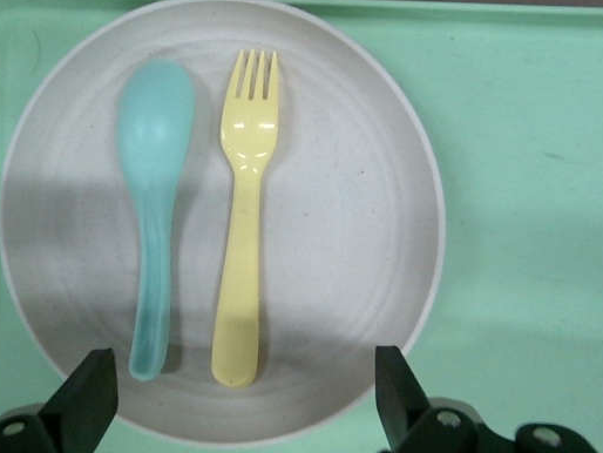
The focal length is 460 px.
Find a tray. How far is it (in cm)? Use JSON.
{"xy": [527, 95], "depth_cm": 20.2}
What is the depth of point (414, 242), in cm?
19.9
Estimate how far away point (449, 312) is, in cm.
21.2
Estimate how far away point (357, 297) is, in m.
0.212
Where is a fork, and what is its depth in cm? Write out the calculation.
Position in the image: (251, 108)
Opposite edges: (238, 387), (252, 50)
Size in the image = √((252 − 238)² + (387 − 50)²) = 337 px
Physical size ≈ 15.2 cm
Distance from the camera = focal length × physical size / size in the image = 460 × 15.2 / 337 = 20.7 cm
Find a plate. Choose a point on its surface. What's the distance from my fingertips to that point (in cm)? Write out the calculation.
Where the fingertips would meet: at (246, 357), depth ≈ 16.4 cm
Plate: at (352, 218), depth ≈ 21.1 cm
Forward = object depth − fingertip depth = 21.1 − 16.4 = 4.7 cm
Right of the fingertips ≈ 4.6 cm
Down from the fingertips ≈ -4.7 cm
Straight-line distance = √(forward² + right² + down²) = √(4.7² + 4.6² + (-4.7)²) = 8.1 cm
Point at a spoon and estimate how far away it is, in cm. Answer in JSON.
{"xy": [157, 105], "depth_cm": 19.2}
